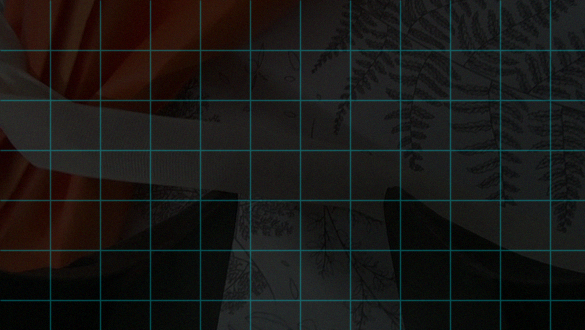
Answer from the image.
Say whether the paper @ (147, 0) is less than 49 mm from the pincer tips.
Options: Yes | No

No

